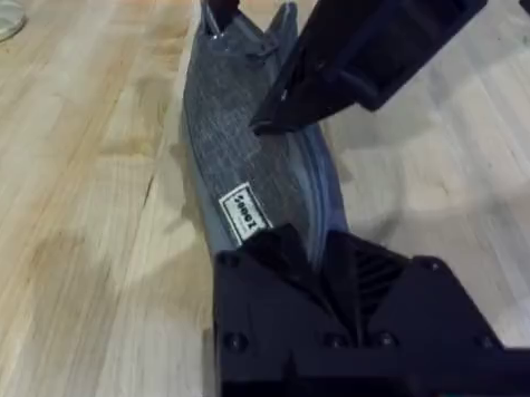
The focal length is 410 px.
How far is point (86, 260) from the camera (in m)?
0.252
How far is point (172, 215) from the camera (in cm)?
27.4
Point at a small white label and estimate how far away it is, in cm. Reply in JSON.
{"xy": [243, 210], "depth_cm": 22.7}
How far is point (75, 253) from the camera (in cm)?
25.5
